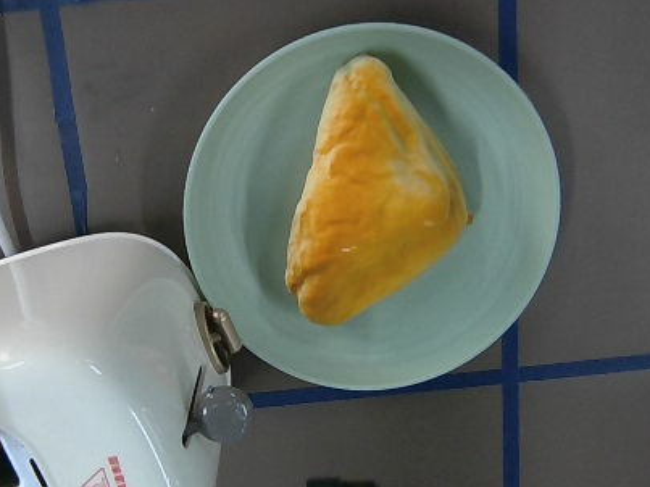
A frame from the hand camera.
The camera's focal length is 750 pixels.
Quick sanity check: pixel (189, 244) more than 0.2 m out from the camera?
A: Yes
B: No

A

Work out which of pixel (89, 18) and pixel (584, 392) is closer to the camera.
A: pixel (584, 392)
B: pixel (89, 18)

B

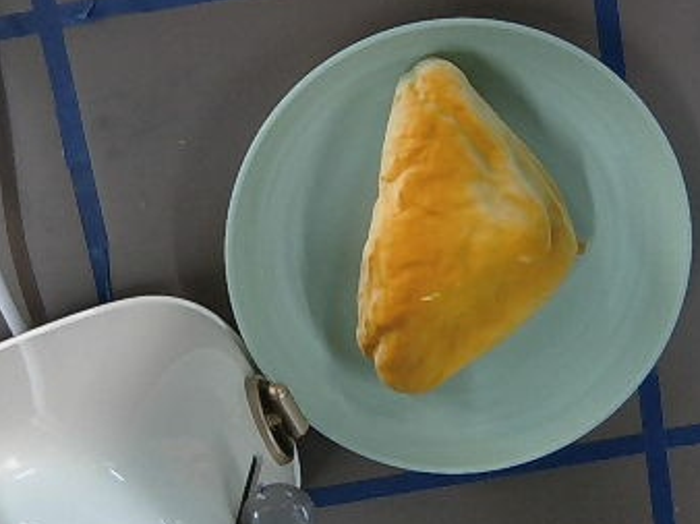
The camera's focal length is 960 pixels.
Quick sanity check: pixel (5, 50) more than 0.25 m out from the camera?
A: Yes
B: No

A

